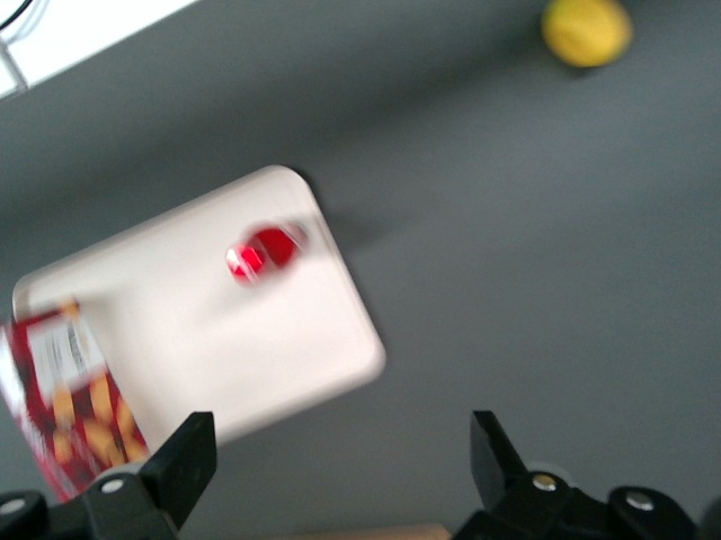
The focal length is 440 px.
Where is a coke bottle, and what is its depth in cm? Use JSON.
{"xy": [260, 253], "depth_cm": 38.9}
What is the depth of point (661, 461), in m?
0.560
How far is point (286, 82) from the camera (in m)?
0.472
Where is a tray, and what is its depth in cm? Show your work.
Pixel: (203, 339)
Edges: (149, 222), (245, 432)
Size in the image = √((245 − 149)² + (432 − 222)²) = 231 px
Real size ≈ 27.6 cm
Distance = focal length × real size / size in the image = 440 × 27.6 / 231 = 52.6 cm
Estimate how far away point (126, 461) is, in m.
0.503
